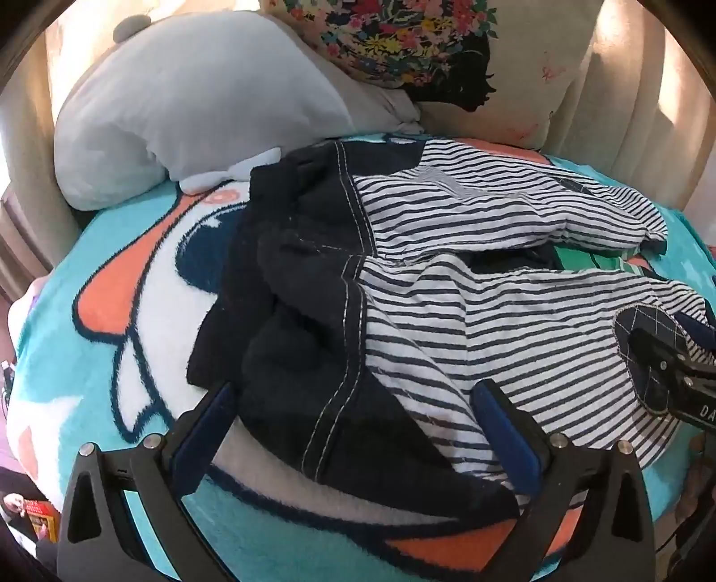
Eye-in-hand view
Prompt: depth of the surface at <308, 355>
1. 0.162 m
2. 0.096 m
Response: 2

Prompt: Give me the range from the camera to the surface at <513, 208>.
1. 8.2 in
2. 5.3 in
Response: 2

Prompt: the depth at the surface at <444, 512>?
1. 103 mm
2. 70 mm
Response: 2

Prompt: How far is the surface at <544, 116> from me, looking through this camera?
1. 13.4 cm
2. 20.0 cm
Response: 2

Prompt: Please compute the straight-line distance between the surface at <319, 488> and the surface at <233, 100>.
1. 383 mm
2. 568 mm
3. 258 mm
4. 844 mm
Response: 3

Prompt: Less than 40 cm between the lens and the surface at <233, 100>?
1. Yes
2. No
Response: 1

